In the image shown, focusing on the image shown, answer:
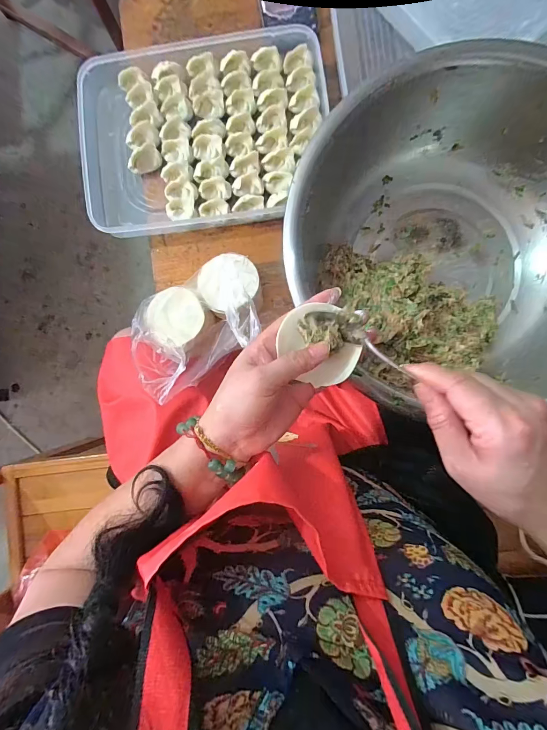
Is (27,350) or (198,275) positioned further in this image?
(27,350)

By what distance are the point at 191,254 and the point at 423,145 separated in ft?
1.120

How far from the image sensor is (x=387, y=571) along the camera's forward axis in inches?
8.95

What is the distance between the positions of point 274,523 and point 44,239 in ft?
4.014

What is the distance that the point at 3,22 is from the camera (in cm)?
112.9

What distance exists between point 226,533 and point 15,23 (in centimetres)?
172.9

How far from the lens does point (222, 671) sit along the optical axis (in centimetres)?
17.4

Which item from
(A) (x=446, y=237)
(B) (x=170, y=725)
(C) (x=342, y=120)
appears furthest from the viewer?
(A) (x=446, y=237)

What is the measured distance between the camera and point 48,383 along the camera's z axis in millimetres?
1059

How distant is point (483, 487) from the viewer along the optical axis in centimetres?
22.6

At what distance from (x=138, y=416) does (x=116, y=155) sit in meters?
0.391

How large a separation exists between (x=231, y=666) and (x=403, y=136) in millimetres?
546

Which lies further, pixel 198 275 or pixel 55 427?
pixel 55 427

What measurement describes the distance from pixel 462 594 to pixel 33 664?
0.825 ft

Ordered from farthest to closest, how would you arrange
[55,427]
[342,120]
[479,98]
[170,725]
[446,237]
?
[55,427], [446,237], [479,98], [342,120], [170,725]

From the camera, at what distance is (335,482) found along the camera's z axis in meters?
0.290

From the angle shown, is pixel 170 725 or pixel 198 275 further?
pixel 198 275

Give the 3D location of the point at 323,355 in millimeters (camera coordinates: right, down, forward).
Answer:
(40, -8, 279)

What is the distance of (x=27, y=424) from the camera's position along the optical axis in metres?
1.069

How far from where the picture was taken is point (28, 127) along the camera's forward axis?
1.103 m

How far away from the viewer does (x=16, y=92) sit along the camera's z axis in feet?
3.829

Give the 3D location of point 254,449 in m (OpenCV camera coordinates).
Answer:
(-0.016, 0.071, 0.294)

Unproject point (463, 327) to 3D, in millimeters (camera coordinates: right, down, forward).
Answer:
(229, -46, 422)
